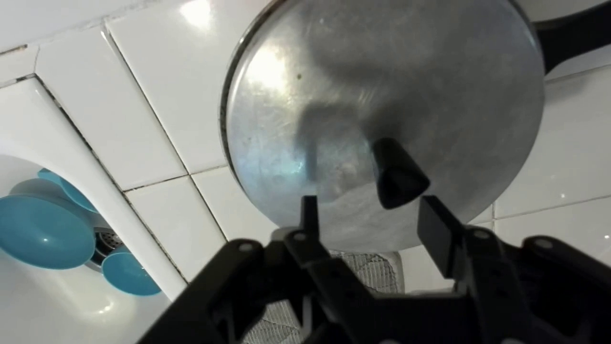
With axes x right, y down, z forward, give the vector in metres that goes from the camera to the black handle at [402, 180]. 0.039, 0.003, 0.145
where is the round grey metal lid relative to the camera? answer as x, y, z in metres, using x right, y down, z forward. 0.021, -0.043, 0.147
